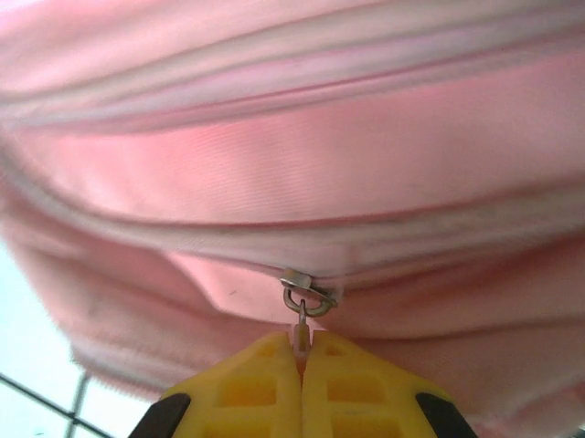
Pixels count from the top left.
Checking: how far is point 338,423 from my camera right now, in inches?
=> Around 2.3 in.
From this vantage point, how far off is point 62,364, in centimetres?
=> Around 18.4 cm.
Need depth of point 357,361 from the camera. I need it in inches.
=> Around 2.9 in.
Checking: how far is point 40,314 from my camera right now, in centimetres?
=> Around 18.5 cm.
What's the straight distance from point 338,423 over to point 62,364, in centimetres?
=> Around 18.3 cm.
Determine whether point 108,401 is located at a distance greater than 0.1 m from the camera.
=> Yep.
